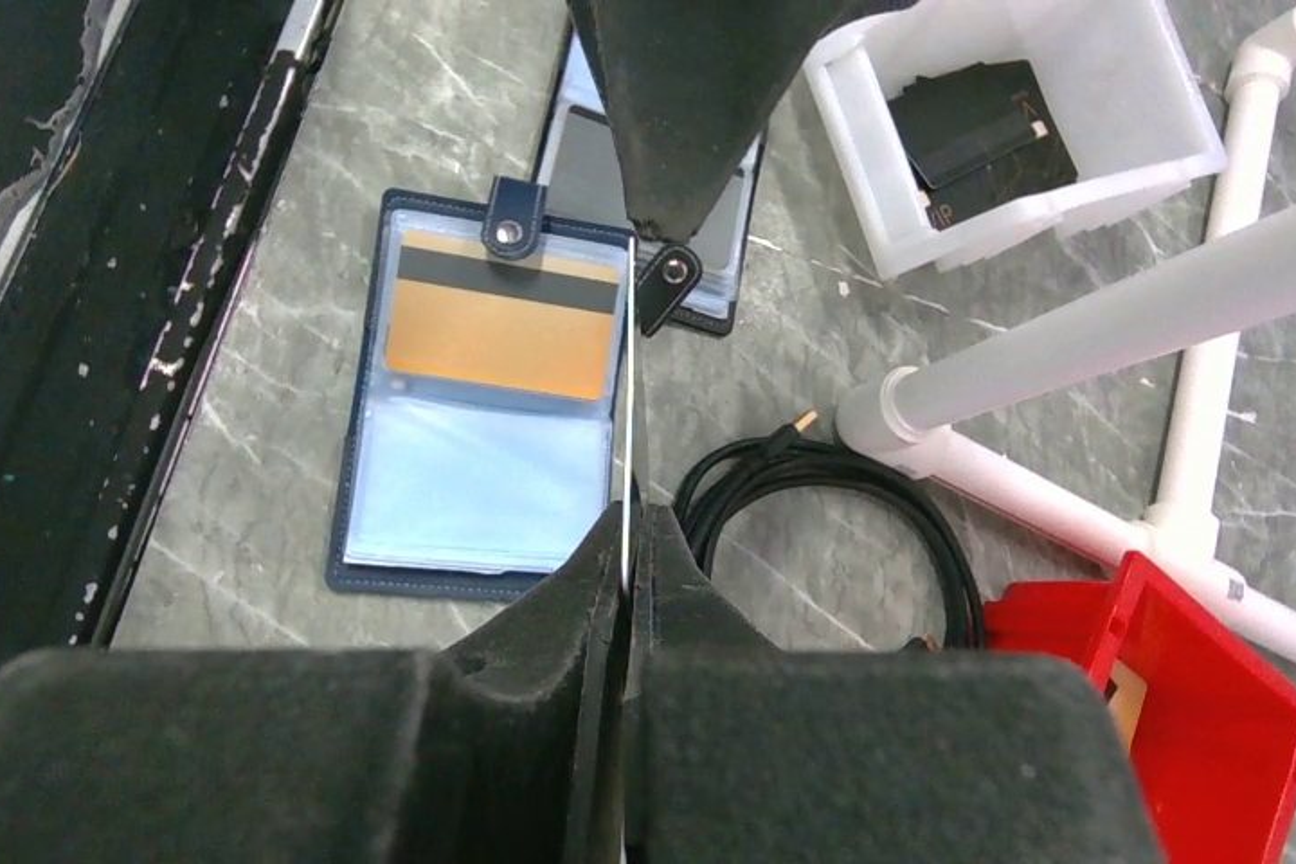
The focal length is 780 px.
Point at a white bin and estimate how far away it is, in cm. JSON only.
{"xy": [1133, 108], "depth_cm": 40.6}
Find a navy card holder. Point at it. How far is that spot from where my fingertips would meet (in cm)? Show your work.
Where the fingertips would meet: pixel (637, 526), depth ≈ 14.9 cm
Navy card holder: pixel (485, 477), depth ≈ 30.3 cm
Ahead = object depth − fingertip depth = 30.3 − 14.9 = 15.4 cm
Right of the fingertips ≈ -6.5 cm
Down from the fingertips ≈ 0.1 cm
Distance = √(ahead² + right² + down²) = √(15.4² + (-6.5)² + 0.1²) = 16.7 cm
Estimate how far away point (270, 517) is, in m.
0.288
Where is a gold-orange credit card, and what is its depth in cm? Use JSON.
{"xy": [503, 324], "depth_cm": 30.9}
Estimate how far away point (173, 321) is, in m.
0.289
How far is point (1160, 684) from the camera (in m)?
0.378
